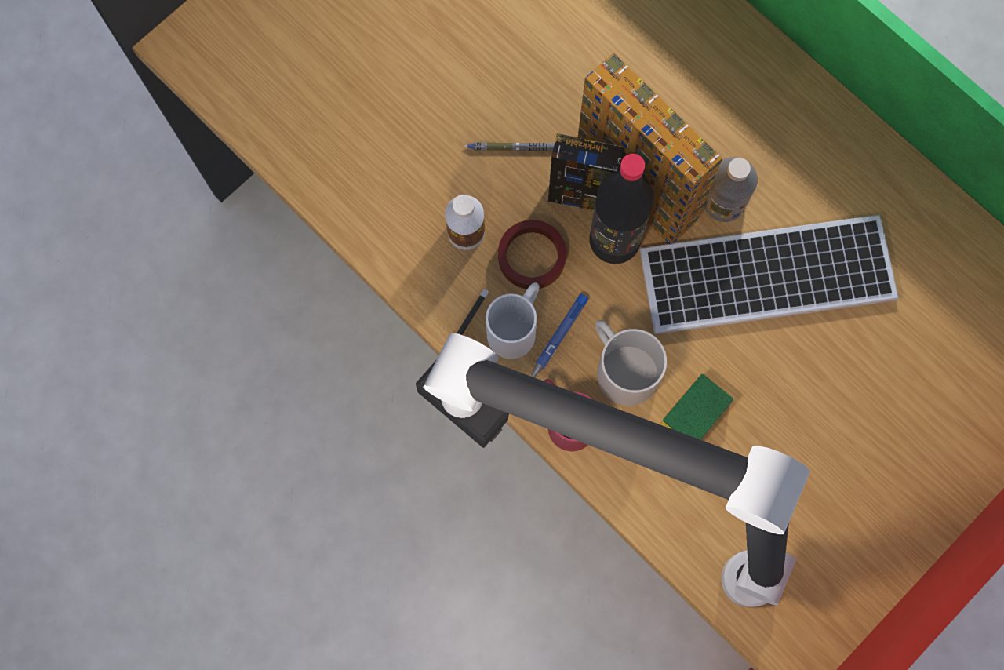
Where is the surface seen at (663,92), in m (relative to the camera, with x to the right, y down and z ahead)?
(0.246, -0.369, 2.022)

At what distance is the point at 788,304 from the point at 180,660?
1336 mm

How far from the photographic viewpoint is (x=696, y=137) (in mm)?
1728

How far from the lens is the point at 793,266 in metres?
1.94

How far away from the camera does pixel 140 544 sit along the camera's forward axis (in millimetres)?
2546

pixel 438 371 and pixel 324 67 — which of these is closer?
pixel 438 371

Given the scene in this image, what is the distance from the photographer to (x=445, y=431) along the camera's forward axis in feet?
8.51

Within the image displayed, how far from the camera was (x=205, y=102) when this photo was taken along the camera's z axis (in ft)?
6.64

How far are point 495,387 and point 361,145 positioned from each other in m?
0.76

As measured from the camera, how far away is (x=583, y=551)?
99.85 inches

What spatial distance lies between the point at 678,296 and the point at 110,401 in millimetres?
1246

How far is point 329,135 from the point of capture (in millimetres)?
2010

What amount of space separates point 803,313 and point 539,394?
72.2cm

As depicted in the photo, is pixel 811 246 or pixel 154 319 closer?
pixel 811 246

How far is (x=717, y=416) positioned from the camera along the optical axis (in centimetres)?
186.6

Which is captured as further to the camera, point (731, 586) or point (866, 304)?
point (866, 304)

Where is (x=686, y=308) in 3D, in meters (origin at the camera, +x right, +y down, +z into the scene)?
(0.267, -0.038, 1.924)
